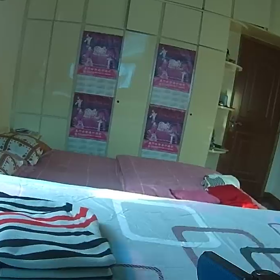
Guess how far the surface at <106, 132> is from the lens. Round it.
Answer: about 3.2 metres
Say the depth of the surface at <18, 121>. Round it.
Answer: about 3.0 metres
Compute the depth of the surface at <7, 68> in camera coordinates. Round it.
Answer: about 2.6 metres
